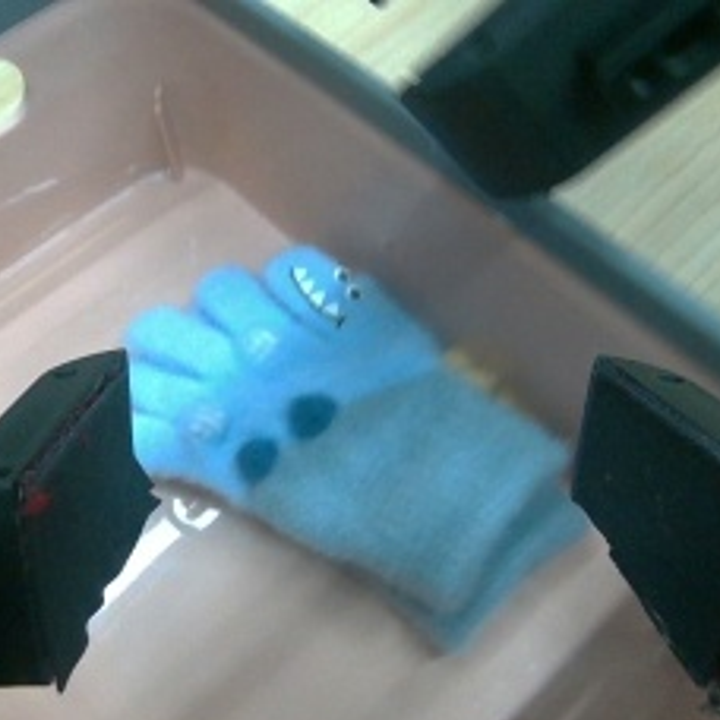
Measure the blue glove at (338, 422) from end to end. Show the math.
Real size: about 13.8 cm
Endpoints: (149, 312), (555, 549)
Size in pixels = sqrt((555 - 149)^2 + (549 - 312)^2) = 470 px
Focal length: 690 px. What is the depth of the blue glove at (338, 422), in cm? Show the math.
Distance from the camera = focal length * real size / size in pixels = 690 * 13.8 / 470 = 20.3 cm
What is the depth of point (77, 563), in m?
0.079
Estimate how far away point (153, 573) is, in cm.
20.3
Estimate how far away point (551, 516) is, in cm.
17.0
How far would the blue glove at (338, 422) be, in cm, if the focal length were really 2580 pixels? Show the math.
Distance from the camera = focal length * real size / size in pixels = 2580 * 13.8 / 470 = 75.8 cm
